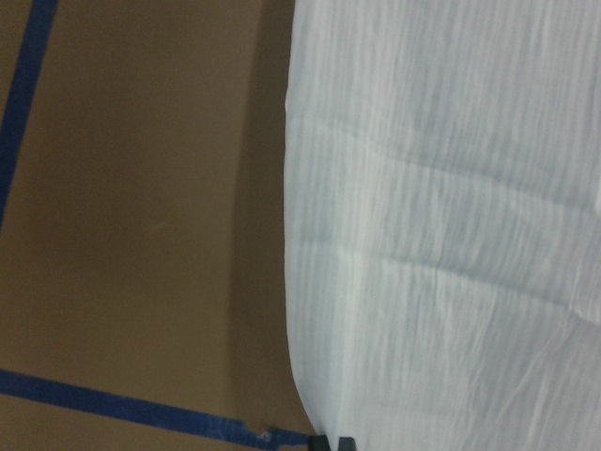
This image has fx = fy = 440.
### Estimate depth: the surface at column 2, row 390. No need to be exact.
7 inches.

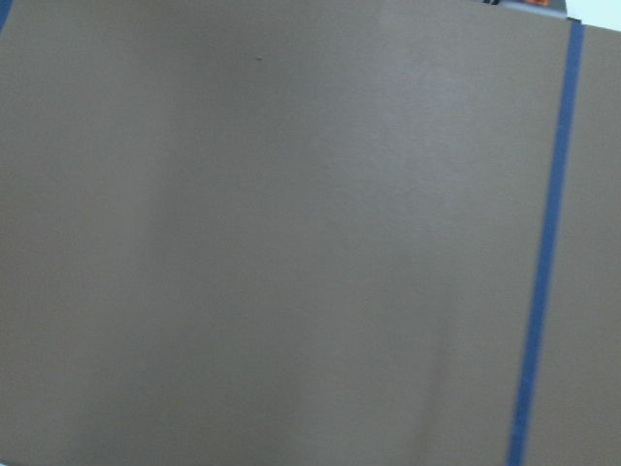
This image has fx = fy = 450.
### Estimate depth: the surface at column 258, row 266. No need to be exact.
11 inches.

